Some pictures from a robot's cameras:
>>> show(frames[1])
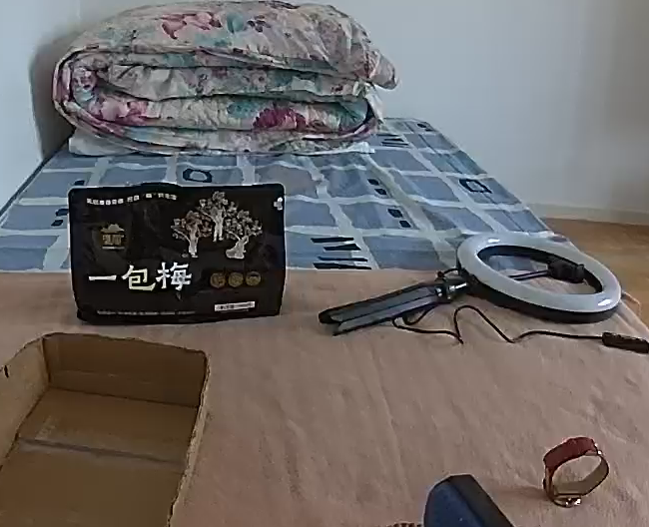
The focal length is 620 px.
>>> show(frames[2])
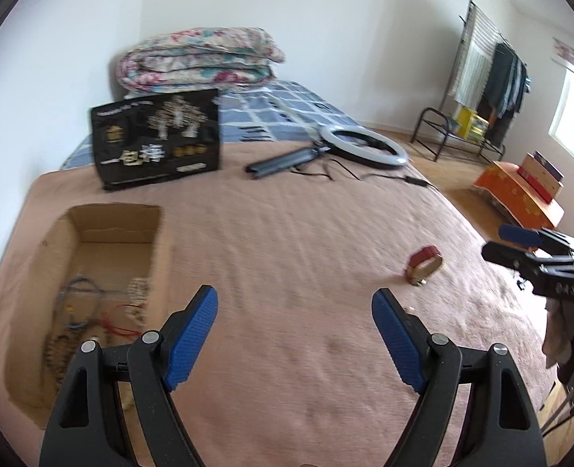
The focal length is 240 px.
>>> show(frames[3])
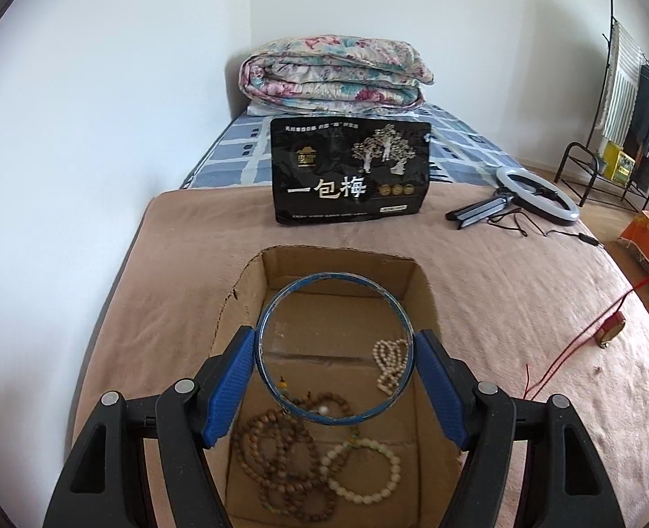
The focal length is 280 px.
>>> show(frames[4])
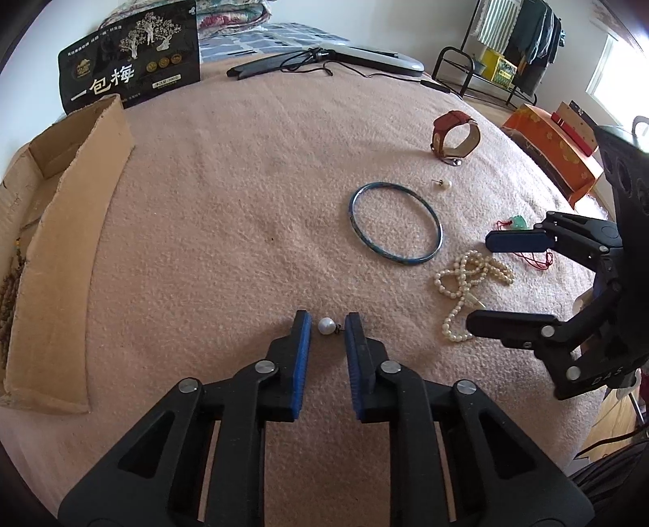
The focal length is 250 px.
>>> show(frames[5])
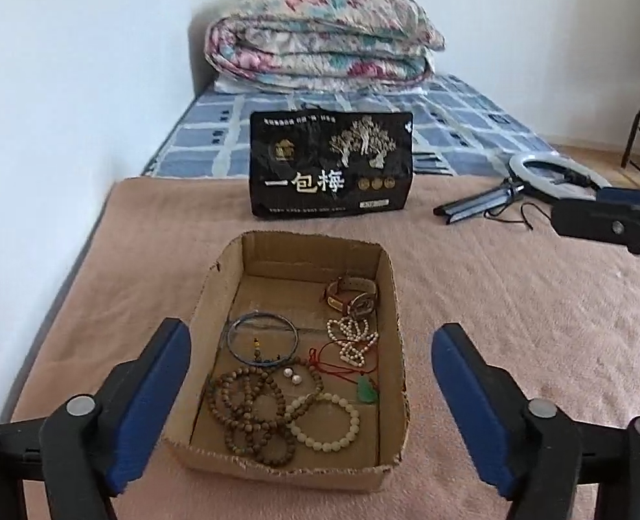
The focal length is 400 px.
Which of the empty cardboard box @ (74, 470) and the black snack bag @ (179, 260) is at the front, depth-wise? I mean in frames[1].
The empty cardboard box, I think.
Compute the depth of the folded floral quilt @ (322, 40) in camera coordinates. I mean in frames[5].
It's roughly 104.9 cm from the lens.
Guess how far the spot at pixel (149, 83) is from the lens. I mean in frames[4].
23.1 cm.
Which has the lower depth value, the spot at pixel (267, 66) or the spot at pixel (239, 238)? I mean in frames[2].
Looks like the spot at pixel (239, 238).
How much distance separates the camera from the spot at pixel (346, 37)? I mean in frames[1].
Estimated at 124.1 cm.
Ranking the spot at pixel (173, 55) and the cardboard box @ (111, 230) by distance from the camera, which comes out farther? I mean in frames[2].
The spot at pixel (173, 55) is farther.
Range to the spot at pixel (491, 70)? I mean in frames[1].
Around 182.1 cm.
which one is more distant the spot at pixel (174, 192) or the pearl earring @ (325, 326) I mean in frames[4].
The spot at pixel (174, 192) sits farther back.
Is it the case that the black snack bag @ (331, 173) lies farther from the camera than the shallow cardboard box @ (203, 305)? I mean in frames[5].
Yes
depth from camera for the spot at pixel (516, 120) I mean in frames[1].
Approximately 190.1 cm.
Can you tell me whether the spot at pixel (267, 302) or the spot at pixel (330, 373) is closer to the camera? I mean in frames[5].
The spot at pixel (330, 373) is closer.
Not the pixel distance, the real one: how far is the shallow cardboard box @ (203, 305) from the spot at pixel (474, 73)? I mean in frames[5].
Best guess: 171.2 cm.
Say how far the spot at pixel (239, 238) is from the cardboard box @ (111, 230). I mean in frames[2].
The distance is about 17.7 cm.
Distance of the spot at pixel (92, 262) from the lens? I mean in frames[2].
The spot at pixel (92, 262) sits about 22.7 cm away.
